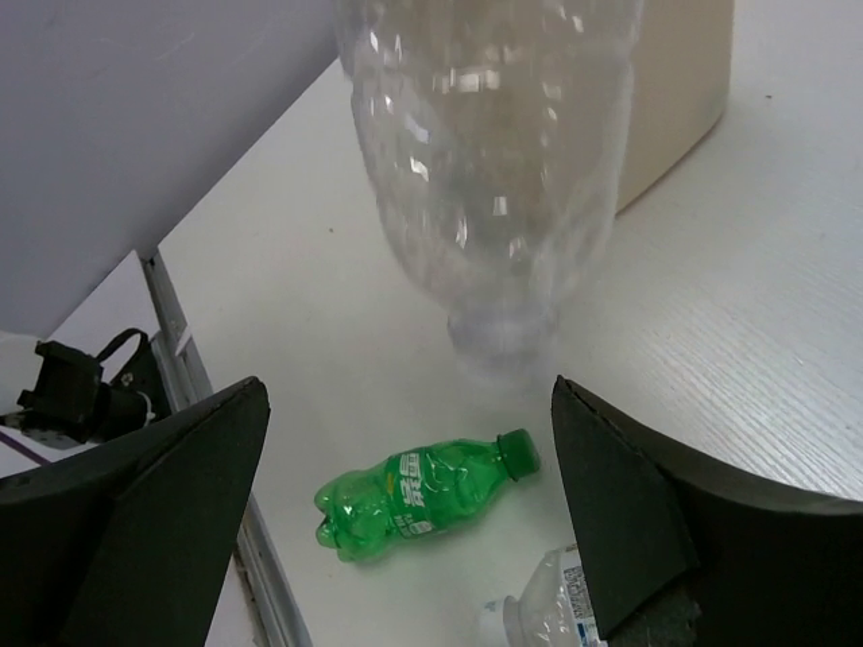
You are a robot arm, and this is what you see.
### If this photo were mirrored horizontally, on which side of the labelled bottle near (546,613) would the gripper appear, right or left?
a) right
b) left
a

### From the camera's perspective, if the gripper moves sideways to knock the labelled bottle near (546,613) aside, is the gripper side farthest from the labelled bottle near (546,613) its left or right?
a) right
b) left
b

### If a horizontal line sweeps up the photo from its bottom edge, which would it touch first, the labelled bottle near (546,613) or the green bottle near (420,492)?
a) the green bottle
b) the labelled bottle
b

